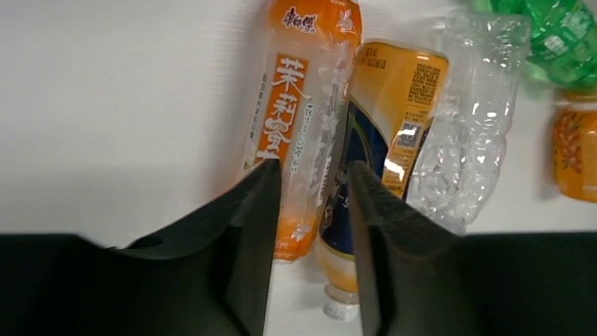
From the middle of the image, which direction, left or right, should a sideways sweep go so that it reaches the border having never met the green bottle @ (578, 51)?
left
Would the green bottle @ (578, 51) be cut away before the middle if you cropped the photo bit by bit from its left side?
no
